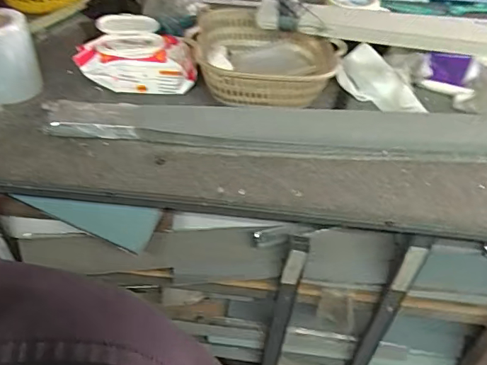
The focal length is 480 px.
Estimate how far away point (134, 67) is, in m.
0.65
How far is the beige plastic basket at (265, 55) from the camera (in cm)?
66.5
